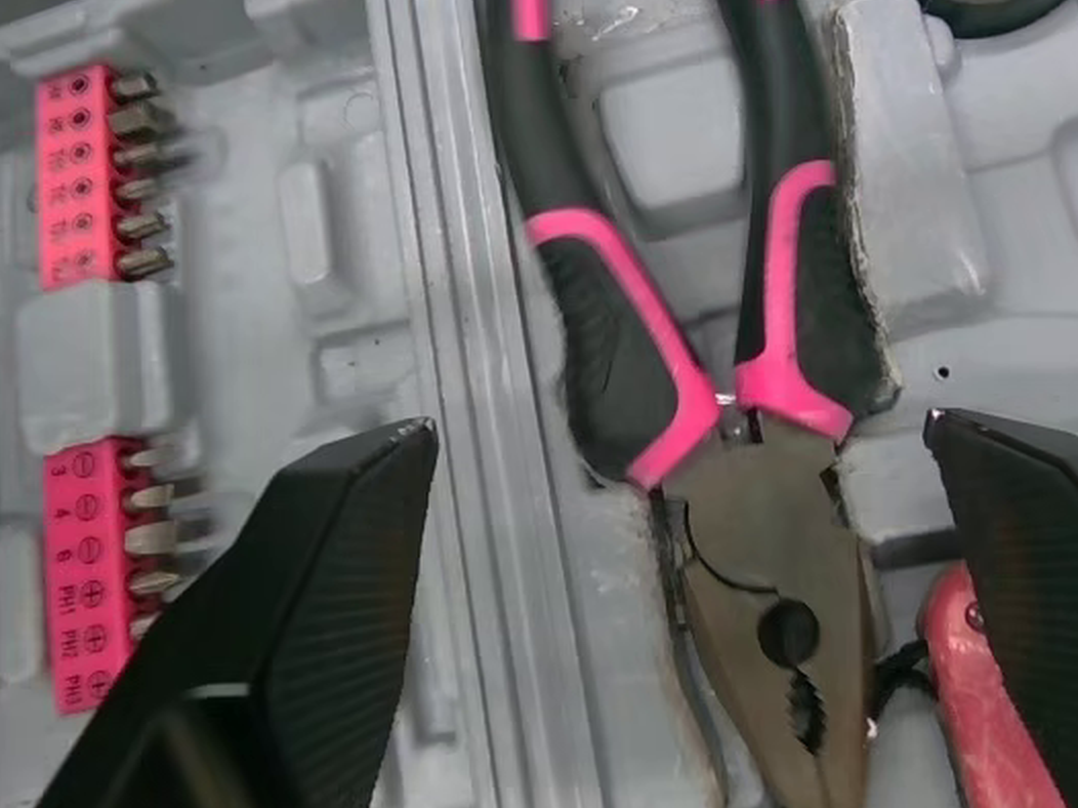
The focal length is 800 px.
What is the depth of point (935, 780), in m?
0.12
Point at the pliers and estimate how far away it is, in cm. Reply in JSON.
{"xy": [771, 571], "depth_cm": 12.1}
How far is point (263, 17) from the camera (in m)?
0.16
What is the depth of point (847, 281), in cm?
12.9
